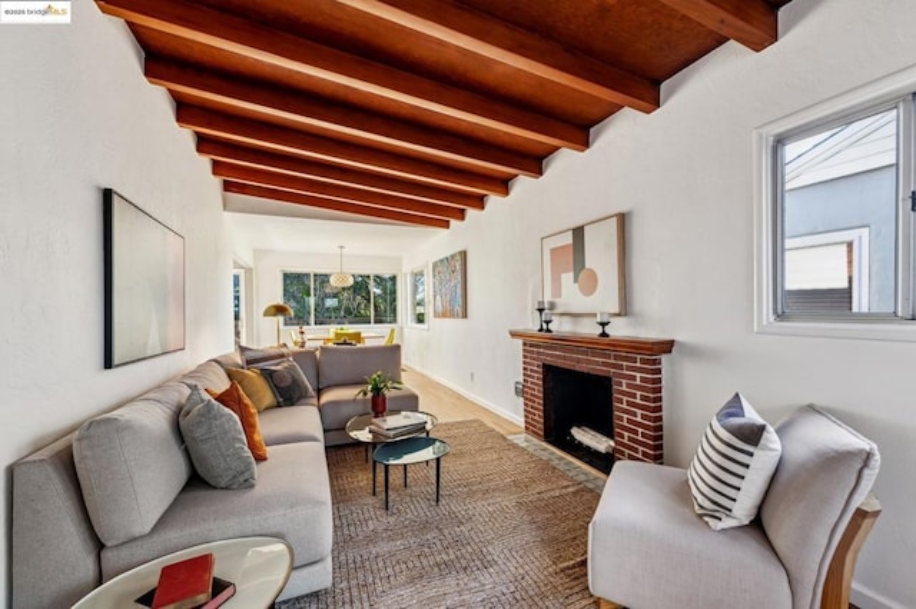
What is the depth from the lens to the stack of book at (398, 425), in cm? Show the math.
Opposite edges: (370, 431), (428, 418)
Physical size parallel to the image plane ≈ 40.2 cm
Size in pixels = √((428 - 370)² + (431 - 418)²) = 59 px
Focal length ≈ 400 px
Depth = focal length × physical size / size in pixels = 400 × 40.2 / 59 = 272.5 cm
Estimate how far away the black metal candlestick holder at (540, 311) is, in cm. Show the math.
Opposite edges: (540, 299), (540, 332)
Physical size parallel to the image plane ≈ 28.4 cm
Size in pixels = 332 - 299 = 33 px
Depth = focal length × physical size / size in pixels = 400 × 28.4 / 33 = 344.2 cm
